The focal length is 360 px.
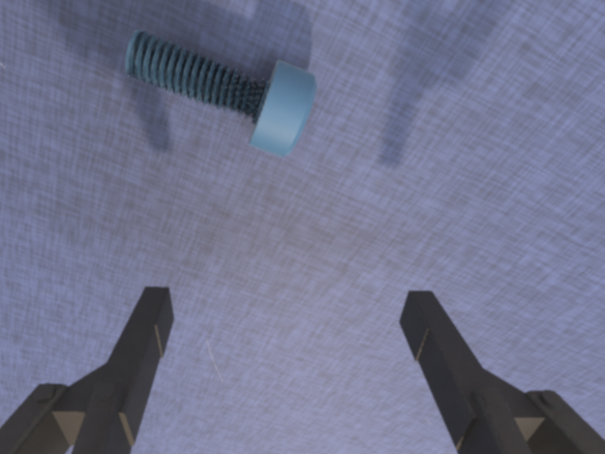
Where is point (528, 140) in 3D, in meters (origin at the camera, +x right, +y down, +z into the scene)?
(0.090, -0.035, 0.155)

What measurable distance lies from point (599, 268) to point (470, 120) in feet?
0.365

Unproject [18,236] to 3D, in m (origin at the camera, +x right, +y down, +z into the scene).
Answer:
(-0.145, 0.005, 0.166)

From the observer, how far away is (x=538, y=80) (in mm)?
142

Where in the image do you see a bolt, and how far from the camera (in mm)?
(228, 89), 116 mm

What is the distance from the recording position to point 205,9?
120mm

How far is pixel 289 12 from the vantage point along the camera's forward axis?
0.403 feet

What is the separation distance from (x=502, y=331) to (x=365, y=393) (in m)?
0.093

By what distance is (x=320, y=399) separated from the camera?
250mm

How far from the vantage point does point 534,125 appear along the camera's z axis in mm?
151

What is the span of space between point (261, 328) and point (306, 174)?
10.2 centimetres

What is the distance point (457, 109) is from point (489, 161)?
0.029 metres

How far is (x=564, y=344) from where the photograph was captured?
0.741 feet

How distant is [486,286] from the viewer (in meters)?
0.198

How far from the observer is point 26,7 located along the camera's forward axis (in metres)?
0.115
